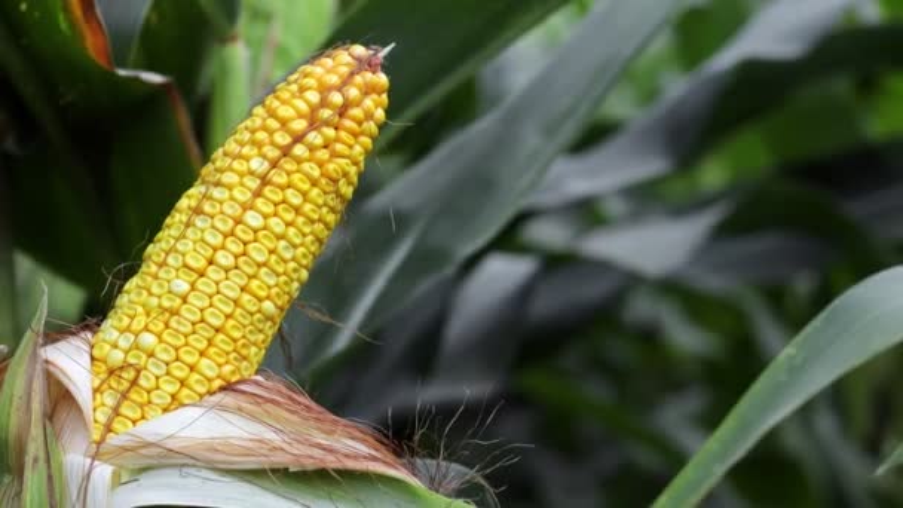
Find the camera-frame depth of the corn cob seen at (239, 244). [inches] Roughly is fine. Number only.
26

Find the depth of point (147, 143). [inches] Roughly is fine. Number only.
34

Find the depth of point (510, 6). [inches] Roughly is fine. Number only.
34

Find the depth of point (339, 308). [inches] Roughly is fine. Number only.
33

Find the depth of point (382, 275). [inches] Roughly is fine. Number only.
34

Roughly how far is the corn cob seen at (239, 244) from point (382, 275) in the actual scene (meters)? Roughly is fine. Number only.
0.20

